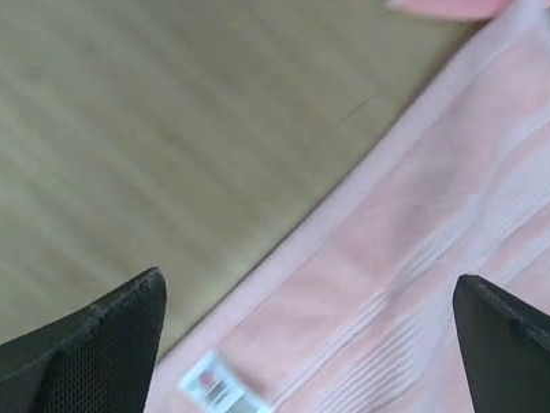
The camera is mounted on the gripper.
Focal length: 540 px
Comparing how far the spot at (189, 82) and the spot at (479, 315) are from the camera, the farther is the spot at (189, 82).
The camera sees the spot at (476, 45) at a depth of 29.5 cm.
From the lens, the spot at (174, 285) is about 30.1 cm away.
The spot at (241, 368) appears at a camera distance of 31.2 cm.
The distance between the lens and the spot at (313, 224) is 30.3 cm.
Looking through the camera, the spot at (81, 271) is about 29.6 cm away.
